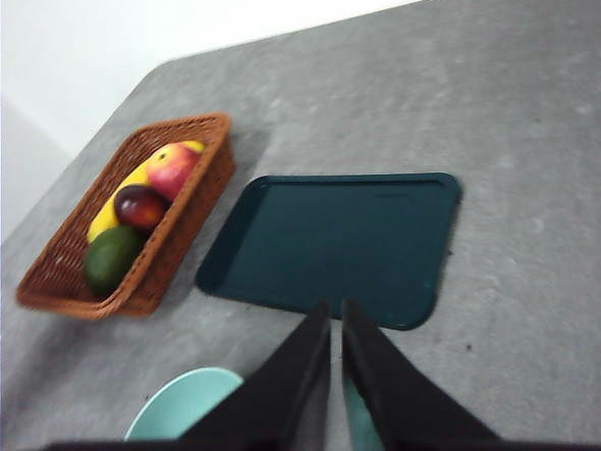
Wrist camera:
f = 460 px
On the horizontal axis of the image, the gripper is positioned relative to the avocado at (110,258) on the right.
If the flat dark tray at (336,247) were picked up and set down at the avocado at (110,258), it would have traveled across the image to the left.
